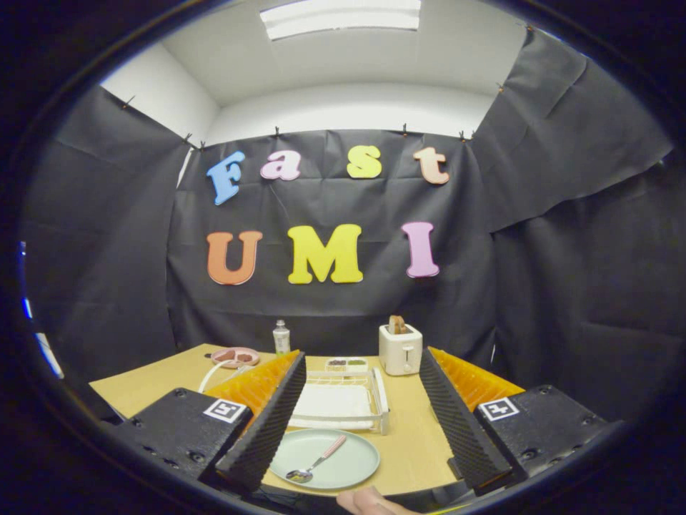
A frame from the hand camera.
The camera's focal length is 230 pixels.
pixel of the small bottle: <281, 337>
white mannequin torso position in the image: Can't see any white mannequin torso.
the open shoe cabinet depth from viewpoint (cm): Can't see any open shoe cabinet.
sensor-to-pink dish distance (cm): 76.0
white dish rack (x, y): <347, 401>
